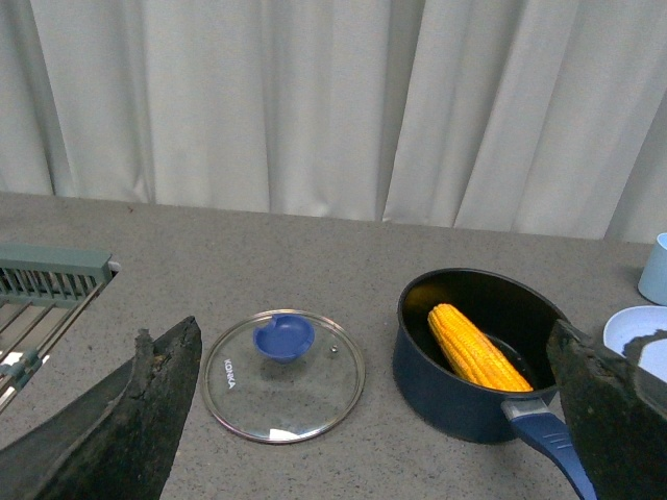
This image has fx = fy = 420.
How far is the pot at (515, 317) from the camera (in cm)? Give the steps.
Real size ≈ 16.0 cm
Opposite edges: (476, 441), (545, 298)
Size in pixels = √((545 - 476)² + (441 - 298)²) = 159 px
Distance = focal length × real size / size in pixels = 420 × 16.0 / 159 = 42.3 cm
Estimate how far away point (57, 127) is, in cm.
69.0
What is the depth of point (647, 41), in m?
0.553
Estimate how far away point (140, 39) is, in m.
0.598
